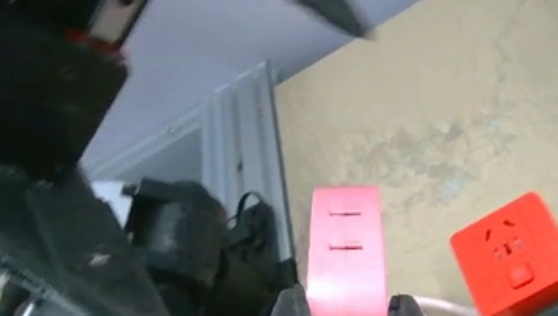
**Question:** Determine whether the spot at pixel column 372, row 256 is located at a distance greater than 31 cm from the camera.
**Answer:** no

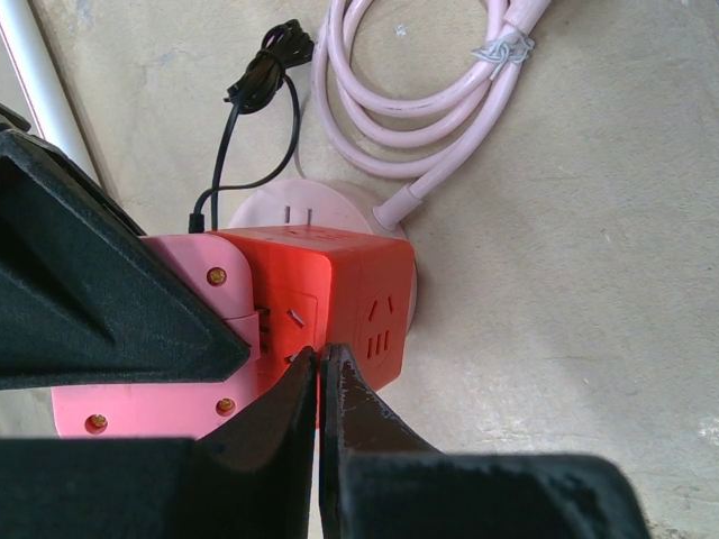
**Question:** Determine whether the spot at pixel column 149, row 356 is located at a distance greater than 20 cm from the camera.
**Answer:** no

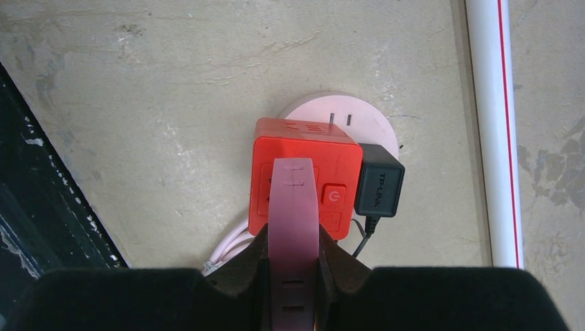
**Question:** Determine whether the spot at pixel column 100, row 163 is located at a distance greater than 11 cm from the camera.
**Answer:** yes

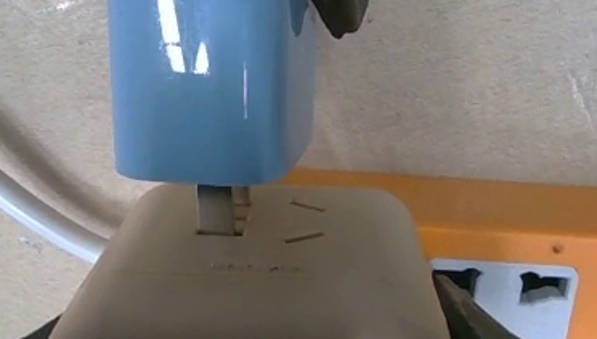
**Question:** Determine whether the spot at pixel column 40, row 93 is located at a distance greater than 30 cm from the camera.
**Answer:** no

